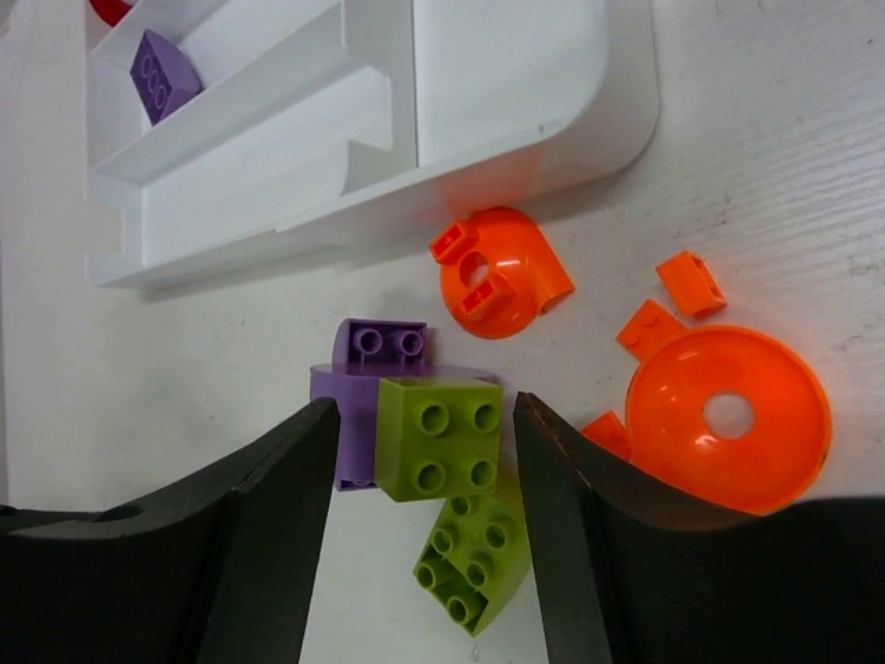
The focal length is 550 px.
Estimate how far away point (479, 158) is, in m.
0.152
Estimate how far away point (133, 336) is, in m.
0.396
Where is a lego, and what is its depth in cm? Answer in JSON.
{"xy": [437, 439], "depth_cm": 13.6}
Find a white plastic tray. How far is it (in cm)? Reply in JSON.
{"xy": [351, 123], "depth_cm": 24.3}
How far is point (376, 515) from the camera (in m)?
0.237
